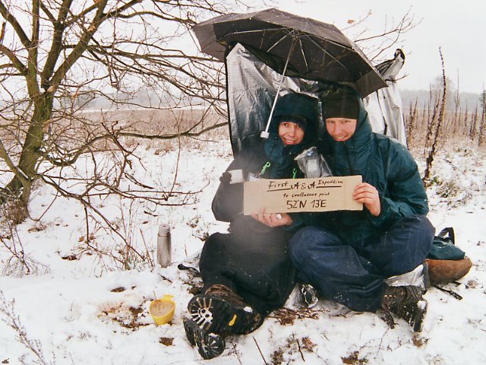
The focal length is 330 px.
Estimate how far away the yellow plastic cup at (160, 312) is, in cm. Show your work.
Edge pixels: (163, 295), (163, 324)
True span ≈ 20.5 cm
Apparent span = 324 − 295 = 29 px
Distance from the camera = focal length × true span ÷ apparent span = 330 × 20.5 ÷ 29 = 233.3 cm
